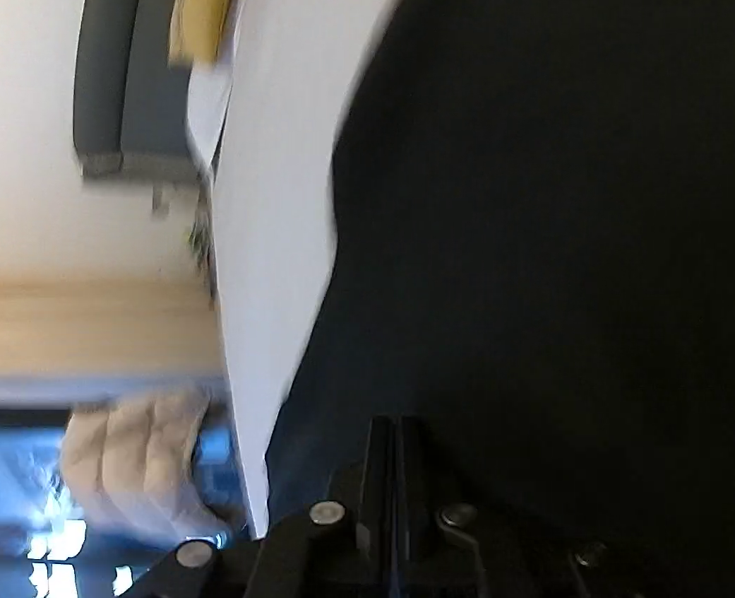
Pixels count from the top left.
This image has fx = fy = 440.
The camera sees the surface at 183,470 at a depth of 1.207m.
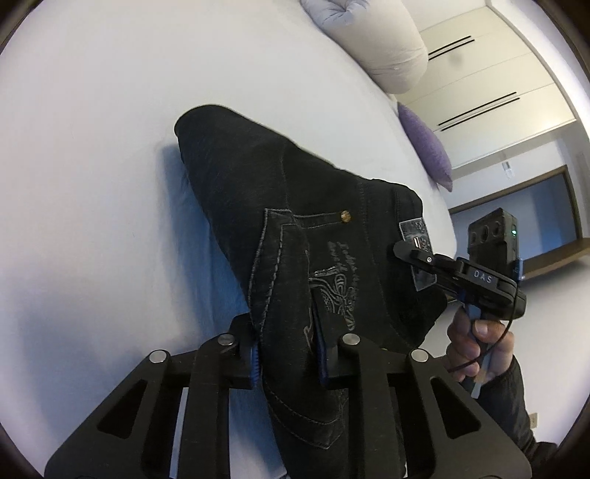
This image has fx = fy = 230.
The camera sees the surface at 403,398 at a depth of 0.058m.
